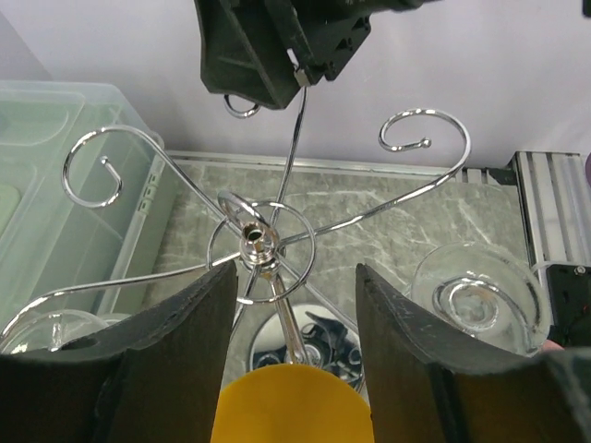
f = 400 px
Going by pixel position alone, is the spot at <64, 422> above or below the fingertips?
below
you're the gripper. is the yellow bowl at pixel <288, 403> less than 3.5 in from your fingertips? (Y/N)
Y
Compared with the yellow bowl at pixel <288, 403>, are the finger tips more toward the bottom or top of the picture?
top
